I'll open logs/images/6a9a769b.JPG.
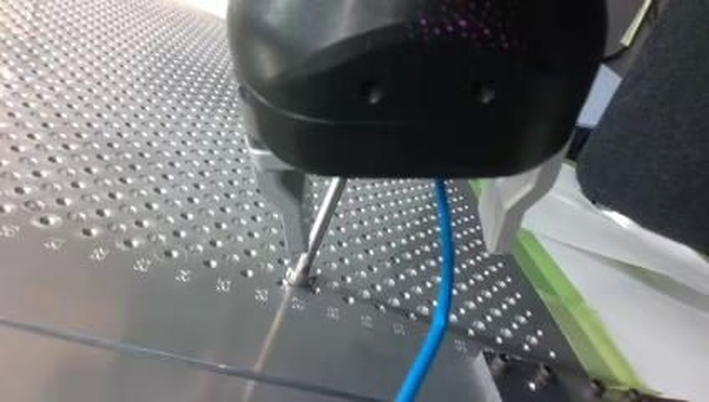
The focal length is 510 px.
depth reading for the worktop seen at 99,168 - 308 millimetres.
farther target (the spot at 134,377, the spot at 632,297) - The spot at 632,297.
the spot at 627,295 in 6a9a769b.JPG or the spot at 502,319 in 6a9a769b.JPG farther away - The spot at 627,295 in 6a9a769b.JPG.
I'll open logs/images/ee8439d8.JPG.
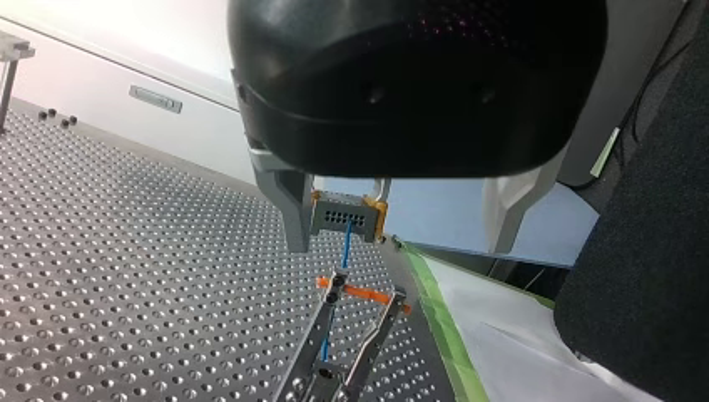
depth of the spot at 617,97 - 1243 millimetres.
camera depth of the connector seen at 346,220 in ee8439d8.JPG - 345 millimetres.
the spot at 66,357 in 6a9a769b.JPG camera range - 191 millimetres.
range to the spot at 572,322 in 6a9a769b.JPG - 379 millimetres.
